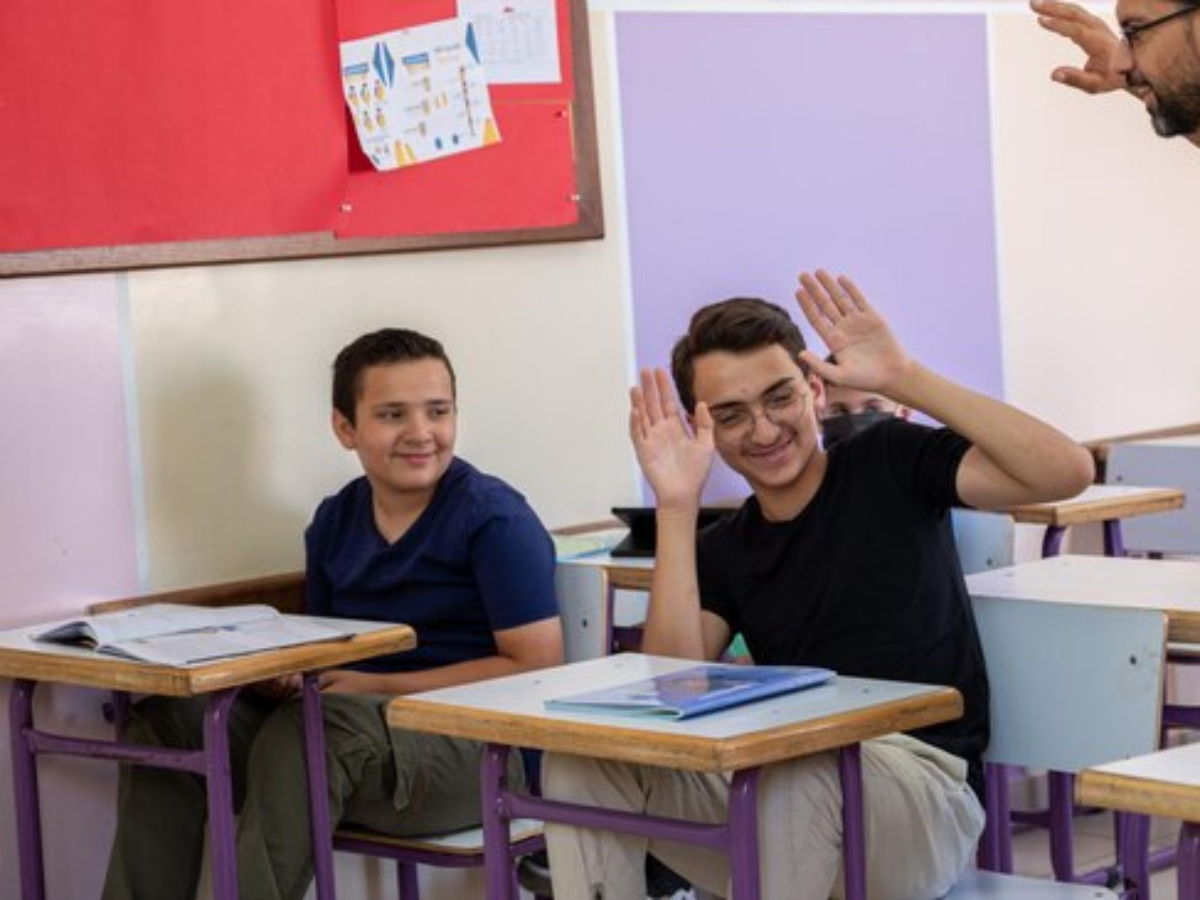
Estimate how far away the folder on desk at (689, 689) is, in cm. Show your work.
Opposite edges: (545, 705), (834, 674)
Physical size ~ 33.5 cm
Size in pixels = sqrt((834 - 545)**2 + (705 - 674)**2) = 291 px
Focal length ~ 2340 px
Distance from the camera = focal length * physical size / size in pixels = 2340 * 33.5 / 291 = 269.4 cm
